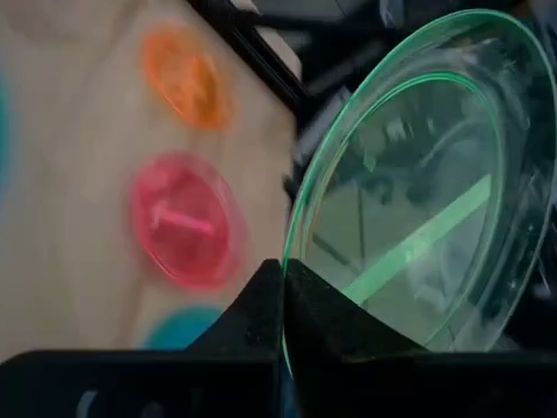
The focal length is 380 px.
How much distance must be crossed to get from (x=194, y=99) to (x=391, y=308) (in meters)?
0.407

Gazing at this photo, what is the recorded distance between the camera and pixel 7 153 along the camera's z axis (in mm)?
279

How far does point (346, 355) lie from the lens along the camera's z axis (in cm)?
5.8

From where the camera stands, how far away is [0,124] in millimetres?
281

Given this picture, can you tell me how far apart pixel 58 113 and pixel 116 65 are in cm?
10.4

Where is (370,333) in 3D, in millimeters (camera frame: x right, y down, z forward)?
(16, 21, 65)

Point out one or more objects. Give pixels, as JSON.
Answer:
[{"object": "green plate", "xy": [421, 197]}]

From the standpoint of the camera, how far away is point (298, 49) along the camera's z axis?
2.521 ft

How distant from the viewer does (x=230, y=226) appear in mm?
468

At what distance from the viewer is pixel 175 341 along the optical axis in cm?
35.4

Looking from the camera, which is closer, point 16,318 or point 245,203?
point 16,318

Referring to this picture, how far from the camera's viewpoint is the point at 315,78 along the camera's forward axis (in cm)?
69.8

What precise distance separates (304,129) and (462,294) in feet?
1.765

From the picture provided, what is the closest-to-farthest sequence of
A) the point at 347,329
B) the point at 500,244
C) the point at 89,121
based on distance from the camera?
the point at 347,329, the point at 500,244, the point at 89,121

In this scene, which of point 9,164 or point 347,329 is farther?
point 9,164

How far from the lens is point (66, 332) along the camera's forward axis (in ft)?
0.906

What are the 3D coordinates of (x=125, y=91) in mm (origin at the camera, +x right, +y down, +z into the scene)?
(-167, -128, 398)

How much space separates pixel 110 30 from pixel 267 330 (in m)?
0.448
